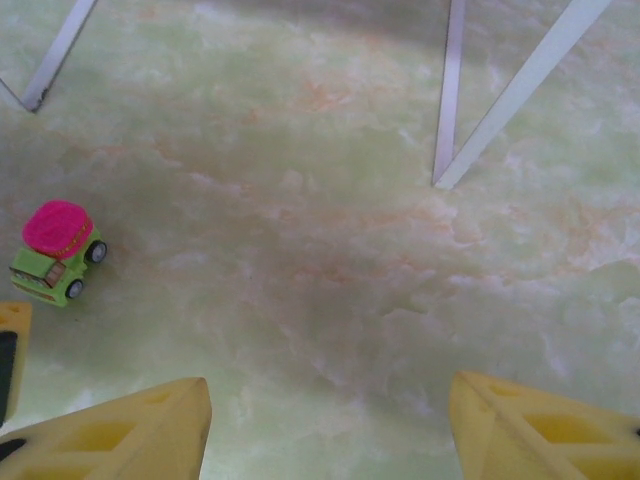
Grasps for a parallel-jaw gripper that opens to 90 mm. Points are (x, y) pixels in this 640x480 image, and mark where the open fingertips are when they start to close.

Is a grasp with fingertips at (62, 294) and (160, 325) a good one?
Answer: No

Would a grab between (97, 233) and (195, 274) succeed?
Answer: No

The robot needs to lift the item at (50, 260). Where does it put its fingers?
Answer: [[27, 315], [103, 205]]

